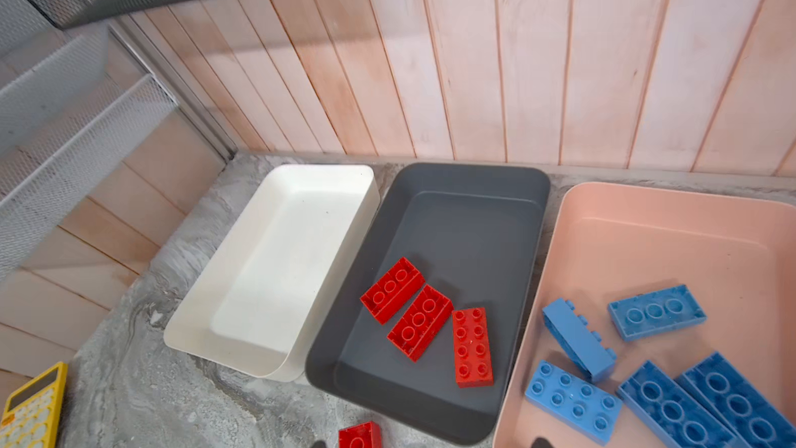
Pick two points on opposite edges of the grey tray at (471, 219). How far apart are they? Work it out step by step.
Actual size ≈ 27.1 cm
Edge pixels: (391, 418), (484, 165)
Size in the image = √((484 - 391)² + (418 - 165)²) = 270 px
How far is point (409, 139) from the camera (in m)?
0.51
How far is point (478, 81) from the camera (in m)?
0.40
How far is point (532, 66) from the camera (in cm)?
36.4
